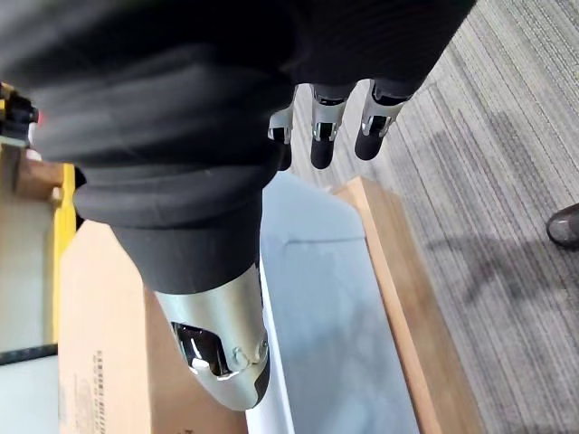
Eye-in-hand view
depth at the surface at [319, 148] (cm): 17.8
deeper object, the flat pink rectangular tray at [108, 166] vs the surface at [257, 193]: Flat pink rectangular tray not visible.
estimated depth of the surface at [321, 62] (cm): 7.0
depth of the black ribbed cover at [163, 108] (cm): 4.5
